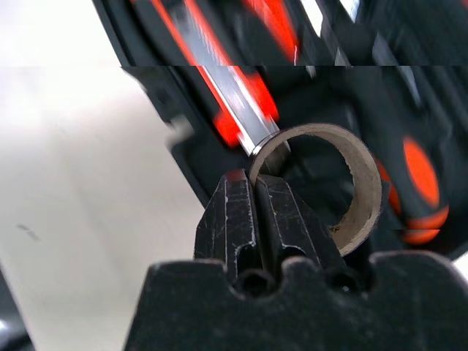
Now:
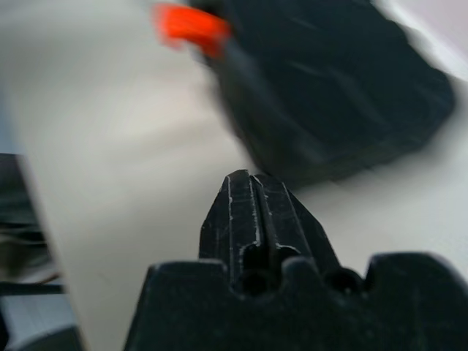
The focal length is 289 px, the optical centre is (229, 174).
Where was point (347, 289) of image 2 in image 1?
on the gripper
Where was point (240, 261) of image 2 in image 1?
on the gripper
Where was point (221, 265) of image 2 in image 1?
on the gripper
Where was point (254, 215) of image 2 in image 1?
on the gripper
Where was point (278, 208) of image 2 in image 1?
on the gripper
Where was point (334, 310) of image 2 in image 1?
on the gripper
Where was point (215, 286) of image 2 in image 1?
on the gripper
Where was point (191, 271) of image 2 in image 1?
on the gripper
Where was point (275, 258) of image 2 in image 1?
on the gripper
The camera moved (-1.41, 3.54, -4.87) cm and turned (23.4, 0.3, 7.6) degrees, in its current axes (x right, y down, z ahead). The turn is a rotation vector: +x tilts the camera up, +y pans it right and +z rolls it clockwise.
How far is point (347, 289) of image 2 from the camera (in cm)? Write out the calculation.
Match in image 1: it moves with the camera, so can't triangulate
Depth by eye ≈ 6.2 cm
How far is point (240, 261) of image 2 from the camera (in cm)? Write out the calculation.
Match in image 1: it moves with the camera, so can't triangulate
Depth by eye ≈ 6.3 cm
